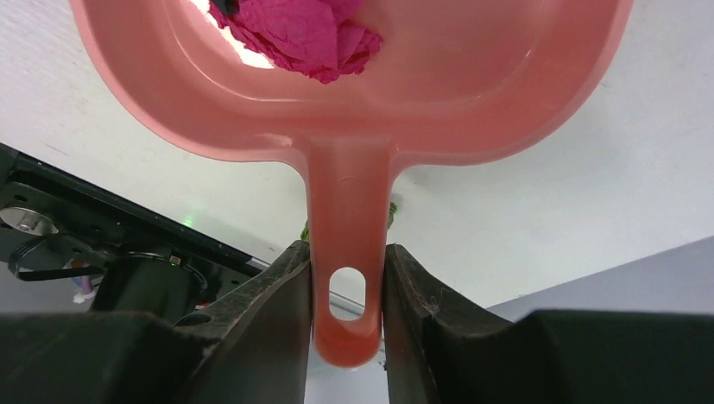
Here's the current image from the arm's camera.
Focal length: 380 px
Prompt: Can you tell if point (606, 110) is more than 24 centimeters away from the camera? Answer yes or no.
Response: No.

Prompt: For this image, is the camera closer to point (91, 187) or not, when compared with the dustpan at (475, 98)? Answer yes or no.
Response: No.

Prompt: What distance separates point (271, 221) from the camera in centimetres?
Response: About 24.0 centimeters.

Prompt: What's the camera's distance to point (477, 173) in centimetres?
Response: About 20.3 centimeters.

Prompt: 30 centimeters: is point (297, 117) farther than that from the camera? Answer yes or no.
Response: No.

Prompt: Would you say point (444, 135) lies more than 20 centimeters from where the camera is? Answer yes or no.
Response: No.

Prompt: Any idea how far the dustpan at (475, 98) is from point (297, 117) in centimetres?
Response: About 6.3 centimeters.

